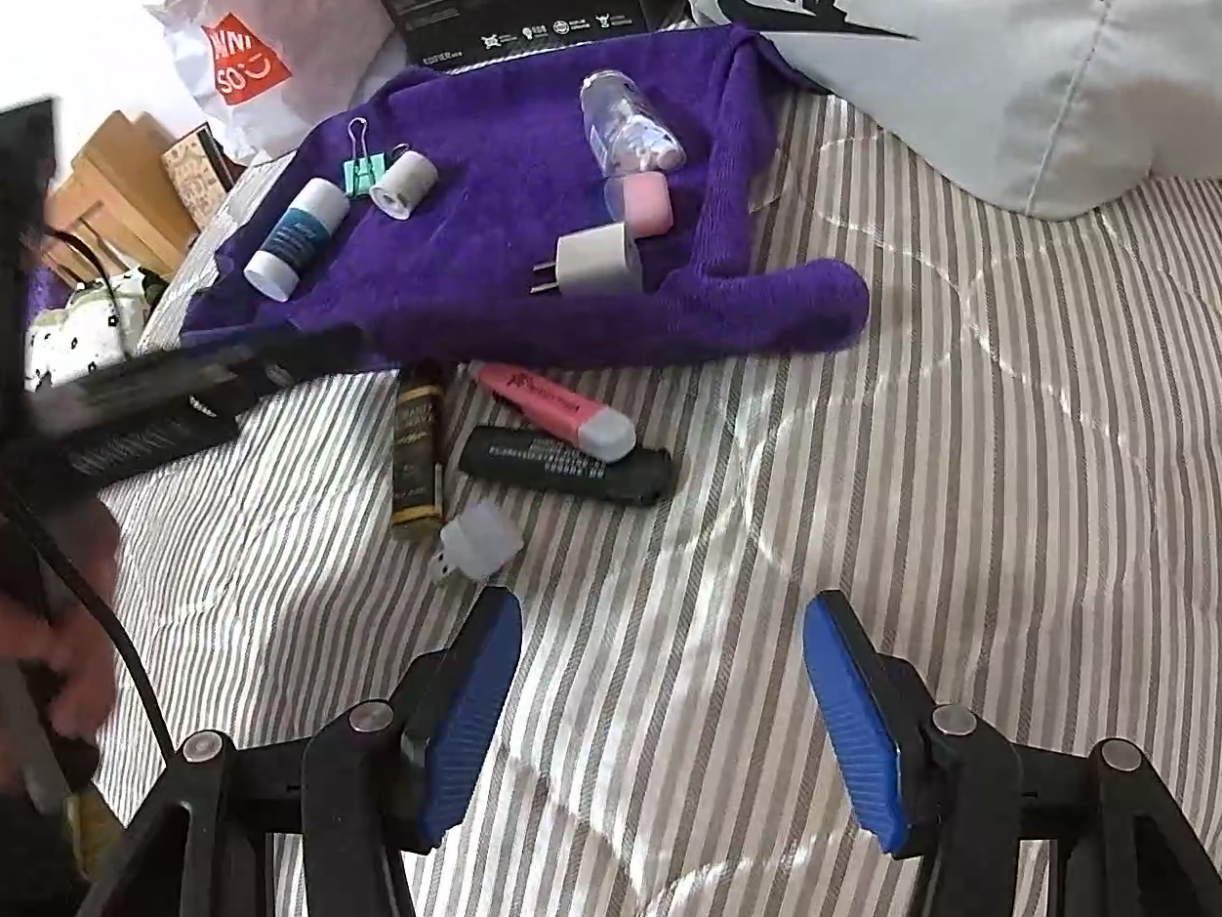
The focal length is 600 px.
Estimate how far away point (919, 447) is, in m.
0.189
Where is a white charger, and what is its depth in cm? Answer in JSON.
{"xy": [593, 261], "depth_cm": 21.9}
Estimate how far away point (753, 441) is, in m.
0.205
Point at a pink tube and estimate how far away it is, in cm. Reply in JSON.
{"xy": [550, 406], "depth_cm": 20.9}
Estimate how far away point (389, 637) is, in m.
0.203
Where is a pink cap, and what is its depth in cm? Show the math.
Pixel: (637, 199)
Edge pixels: (609, 210), (670, 200)
Apparent size = √((670 − 609)² + (210 − 200)²) = 62 px
Real size ≈ 2.6 cm
Depth = focal length × real size ÷ apparent size = 600 × 2.6 ÷ 62 = 25.2 cm
